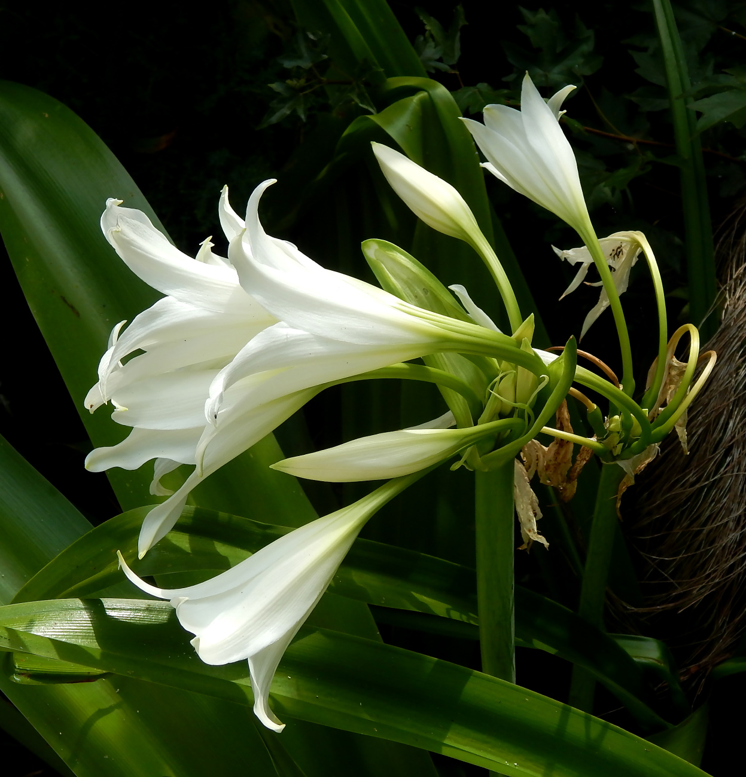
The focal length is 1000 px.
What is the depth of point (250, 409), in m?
0.415
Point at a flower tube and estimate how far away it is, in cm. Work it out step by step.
Position in the image: (268, 593)
Edges: (198, 654), (417, 474)
Size in pixels = √((417 - 198)² + (654 - 474)²) = 283 px
Physical size ≈ 11.6 cm
Depth = focal length · physical size / size in pixels = 1000 · 11.6 / 283 = 41.0 cm
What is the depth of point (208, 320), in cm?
42.7
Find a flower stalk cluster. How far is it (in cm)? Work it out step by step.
Position in the image: (370, 332)
Edges: (90, 467), (655, 266)
Size in pixels = √((655 - 90)² + (467 - 266)²) = 600 px
Physical size ≈ 25.5 cm
Depth = focal length · physical size / size in pixels = 1000 · 25.5 / 600 = 42.5 cm
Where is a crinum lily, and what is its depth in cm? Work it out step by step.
Position in the image: (242, 346)
Edges: (86, 398), (509, 339)
Size in pixels = √((509 - 86)² + (398 - 339)²) = 427 px
Physical size ≈ 17.9 cm
Depth = focal length · physical size / size in pixels = 1000 · 17.9 / 427 = 41.9 cm
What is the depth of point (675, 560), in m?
0.704
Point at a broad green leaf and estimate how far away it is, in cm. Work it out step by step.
Position in the image: (352, 583)
Edges: (72, 545), (636, 667)
Size in pixels = √((636 - 72)² + (667 - 545)²) = 577 px
Physical size ≈ 31.4 cm
Depth = focal length · physical size / size in pixels = 1000 · 31.4 / 577 = 54.4 cm
